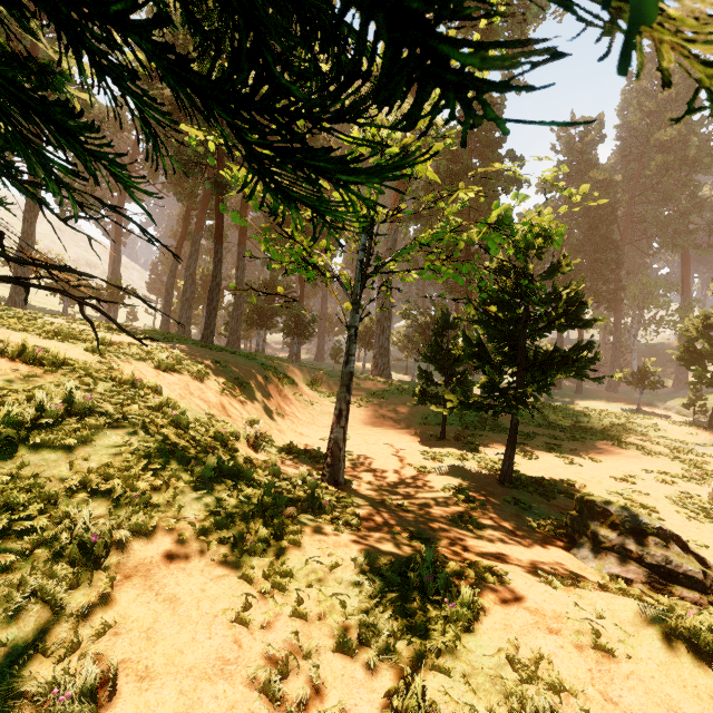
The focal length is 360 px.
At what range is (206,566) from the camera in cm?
499

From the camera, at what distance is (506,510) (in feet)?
31.7

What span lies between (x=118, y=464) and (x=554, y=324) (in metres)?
11.4

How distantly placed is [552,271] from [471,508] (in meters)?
7.70

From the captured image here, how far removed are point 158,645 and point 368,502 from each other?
5.53m

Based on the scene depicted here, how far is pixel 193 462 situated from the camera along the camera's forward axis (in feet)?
22.2

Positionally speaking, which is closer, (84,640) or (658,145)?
(84,640)

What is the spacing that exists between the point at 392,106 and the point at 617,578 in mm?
9115

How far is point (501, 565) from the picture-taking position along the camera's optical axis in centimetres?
636

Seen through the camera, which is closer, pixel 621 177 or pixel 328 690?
pixel 328 690

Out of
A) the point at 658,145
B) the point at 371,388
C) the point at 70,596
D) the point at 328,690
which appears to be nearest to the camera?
the point at 328,690

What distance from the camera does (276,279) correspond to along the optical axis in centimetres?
3850

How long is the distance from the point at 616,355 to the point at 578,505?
48.4 metres

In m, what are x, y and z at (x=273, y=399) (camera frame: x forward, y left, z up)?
(16.62, 3.87, -2.00)

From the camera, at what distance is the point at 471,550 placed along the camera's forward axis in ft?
23.0

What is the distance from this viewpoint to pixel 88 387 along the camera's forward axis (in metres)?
7.47

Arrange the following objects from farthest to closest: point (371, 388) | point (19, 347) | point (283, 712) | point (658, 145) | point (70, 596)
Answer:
point (658, 145), point (371, 388), point (19, 347), point (70, 596), point (283, 712)

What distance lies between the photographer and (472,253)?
1242 inches

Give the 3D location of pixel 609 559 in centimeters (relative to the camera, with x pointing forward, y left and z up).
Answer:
(711, -506, -406)

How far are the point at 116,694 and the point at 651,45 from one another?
86.5 meters

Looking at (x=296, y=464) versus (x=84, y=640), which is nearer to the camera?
(x=84, y=640)

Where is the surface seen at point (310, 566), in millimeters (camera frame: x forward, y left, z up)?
(5363, 696, -3159)

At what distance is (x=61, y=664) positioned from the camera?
11.8 ft
